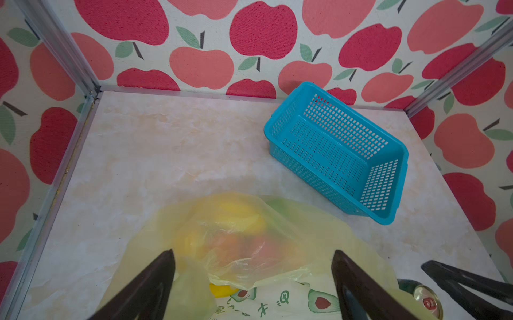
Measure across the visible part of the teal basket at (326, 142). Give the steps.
Physical span ≈ 35.9 cm
Edge pixels: (276, 110), (401, 196)
Apparent span = √((401 - 276)² + (196 - 110)²) = 152 px
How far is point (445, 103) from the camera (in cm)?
67.8
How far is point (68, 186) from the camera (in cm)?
39.9
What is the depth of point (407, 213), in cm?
53.1
